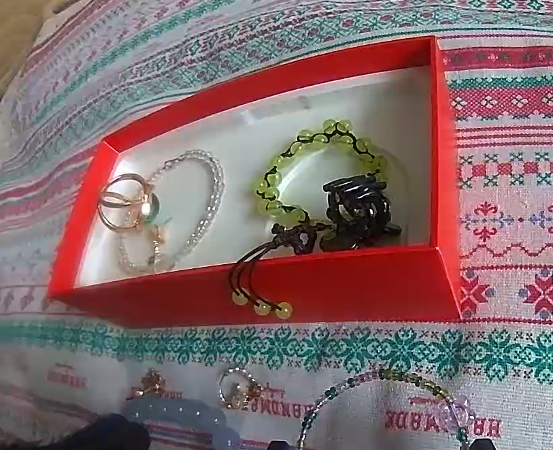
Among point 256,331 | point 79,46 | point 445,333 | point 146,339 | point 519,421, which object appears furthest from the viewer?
point 79,46

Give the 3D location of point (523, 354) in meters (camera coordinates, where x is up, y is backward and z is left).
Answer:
(-0.041, -0.118, -0.083)

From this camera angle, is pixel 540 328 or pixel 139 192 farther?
pixel 139 192

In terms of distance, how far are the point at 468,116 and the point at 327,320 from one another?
117mm

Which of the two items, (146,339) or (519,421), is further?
(146,339)

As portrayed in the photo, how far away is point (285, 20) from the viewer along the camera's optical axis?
0.263 m

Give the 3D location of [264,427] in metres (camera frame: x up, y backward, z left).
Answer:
(-0.081, -0.157, 0.007)

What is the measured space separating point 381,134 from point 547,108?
0.288 feet

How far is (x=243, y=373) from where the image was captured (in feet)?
0.564

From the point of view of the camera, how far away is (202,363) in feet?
0.609

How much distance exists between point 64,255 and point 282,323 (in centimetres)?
11.9

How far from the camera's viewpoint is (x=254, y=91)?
0.187 meters

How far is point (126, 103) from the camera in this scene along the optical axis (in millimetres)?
315

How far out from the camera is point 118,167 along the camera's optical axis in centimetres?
23.1

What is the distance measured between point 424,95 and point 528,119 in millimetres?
63

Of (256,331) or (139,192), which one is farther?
(139,192)

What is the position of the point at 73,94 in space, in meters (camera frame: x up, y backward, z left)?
(0.168, -0.446, 0.246)

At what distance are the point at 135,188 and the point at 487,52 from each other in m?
0.193

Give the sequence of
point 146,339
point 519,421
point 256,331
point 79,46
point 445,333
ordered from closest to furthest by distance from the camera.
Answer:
1. point 519,421
2. point 445,333
3. point 256,331
4. point 146,339
5. point 79,46

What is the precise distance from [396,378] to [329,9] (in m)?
0.229

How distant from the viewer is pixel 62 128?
1.263 ft

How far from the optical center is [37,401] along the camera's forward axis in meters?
0.235

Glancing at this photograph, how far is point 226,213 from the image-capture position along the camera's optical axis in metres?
0.175
